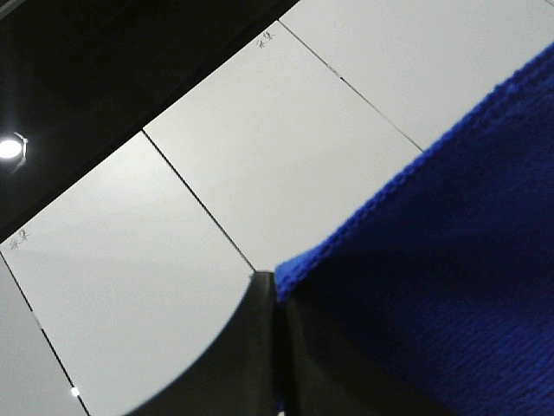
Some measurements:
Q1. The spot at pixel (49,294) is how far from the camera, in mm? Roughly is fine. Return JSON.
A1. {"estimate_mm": 813}

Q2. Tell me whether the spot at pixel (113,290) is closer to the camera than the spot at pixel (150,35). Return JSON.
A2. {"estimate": true}

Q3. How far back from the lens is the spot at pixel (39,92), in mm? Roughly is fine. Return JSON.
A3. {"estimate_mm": 2517}

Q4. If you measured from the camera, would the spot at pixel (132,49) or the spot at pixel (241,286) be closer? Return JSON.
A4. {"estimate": "spot at pixel (241,286)"}

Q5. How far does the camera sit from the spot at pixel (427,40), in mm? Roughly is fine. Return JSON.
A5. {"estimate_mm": 868}

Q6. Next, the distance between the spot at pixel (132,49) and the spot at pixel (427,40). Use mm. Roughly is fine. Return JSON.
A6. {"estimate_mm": 2088}

